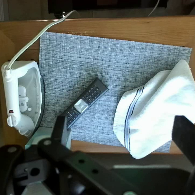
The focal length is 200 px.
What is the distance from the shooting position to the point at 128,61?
0.608 meters

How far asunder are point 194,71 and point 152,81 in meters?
0.125

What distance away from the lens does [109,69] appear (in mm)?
613

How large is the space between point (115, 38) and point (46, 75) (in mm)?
241

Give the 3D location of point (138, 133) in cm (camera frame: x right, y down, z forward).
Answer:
(12.8, 11.3, 63.6)

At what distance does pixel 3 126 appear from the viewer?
2.180ft

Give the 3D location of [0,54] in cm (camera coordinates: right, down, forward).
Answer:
(-30.5, -13.5, 60.8)

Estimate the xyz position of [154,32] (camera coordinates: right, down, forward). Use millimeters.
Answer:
(164, -189, 591)

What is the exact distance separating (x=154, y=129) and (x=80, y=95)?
25.6 cm

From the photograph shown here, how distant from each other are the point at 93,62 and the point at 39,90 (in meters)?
0.186

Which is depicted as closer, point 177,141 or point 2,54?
point 177,141

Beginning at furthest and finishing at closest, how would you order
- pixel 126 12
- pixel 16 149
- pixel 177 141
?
pixel 126 12 > pixel 177 141 > pixel 16 149

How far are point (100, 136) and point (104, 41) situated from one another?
302 mm

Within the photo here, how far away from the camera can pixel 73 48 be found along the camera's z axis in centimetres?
60.4

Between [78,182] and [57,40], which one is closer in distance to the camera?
[78,182]

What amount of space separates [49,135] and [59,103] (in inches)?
4.30

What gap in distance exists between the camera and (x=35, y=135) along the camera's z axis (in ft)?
2.027

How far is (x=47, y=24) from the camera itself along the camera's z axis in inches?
23.19

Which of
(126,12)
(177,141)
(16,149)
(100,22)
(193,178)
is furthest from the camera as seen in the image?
(126,12)

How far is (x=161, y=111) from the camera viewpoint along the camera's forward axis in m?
0.632

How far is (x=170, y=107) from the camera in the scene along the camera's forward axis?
2.036ft

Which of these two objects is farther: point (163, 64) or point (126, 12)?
point (126, 12)

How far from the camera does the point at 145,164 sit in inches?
25.55
